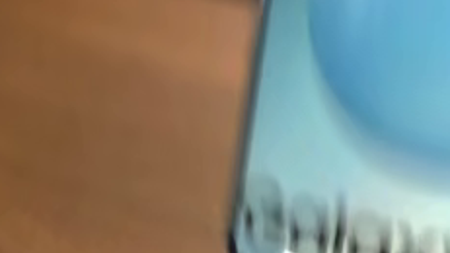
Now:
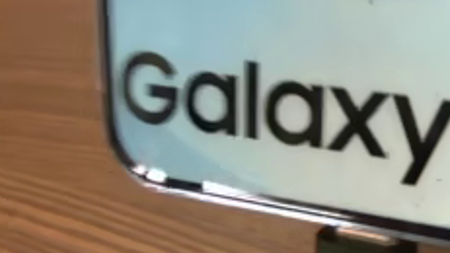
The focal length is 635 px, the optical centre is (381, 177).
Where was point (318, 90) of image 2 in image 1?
moved
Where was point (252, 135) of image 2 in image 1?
moved
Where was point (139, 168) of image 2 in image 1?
moved
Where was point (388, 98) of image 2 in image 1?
moved
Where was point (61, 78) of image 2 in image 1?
[202, 206]
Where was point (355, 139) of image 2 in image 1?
moved
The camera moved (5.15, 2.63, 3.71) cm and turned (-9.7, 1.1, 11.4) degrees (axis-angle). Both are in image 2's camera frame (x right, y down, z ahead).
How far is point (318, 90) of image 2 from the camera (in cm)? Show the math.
In image 1: it moved, so can't triangulate
Depth by eye ≈ 6.8 cm
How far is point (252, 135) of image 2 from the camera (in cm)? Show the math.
In image 1: it moved, so can't triangulate
Depth by eye ≈ 7.3 cm
